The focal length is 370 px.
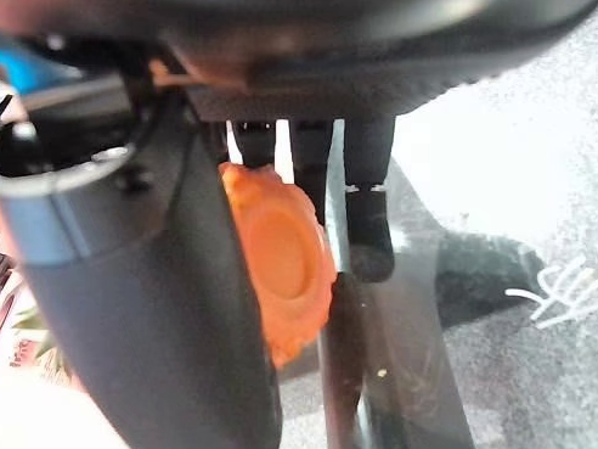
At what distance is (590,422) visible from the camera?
0.323 ft

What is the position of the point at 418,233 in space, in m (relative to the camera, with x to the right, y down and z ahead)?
(0.047, 0.003, 0.150)

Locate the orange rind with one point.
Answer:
(278, 258)

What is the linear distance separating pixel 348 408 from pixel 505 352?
0.050 metres

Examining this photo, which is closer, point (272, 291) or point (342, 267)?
point (272, 291)

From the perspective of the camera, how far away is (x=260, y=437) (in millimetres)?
76

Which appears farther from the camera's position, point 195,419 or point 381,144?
point 381,144

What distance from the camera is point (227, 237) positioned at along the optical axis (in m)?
0.062

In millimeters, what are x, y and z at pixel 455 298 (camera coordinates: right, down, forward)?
(53, 25, 130)

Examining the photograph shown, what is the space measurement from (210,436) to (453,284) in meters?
0.097

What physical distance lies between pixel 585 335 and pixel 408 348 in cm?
4.6

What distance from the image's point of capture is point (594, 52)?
0.440 ft

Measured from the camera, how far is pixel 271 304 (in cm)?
8.9

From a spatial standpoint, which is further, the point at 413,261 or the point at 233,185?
the point at 413,261

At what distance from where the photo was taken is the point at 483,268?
0.130 meters

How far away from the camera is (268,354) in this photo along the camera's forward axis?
0.079m

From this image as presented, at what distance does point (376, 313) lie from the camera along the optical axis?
122 millimetres

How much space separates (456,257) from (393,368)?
4.7cm
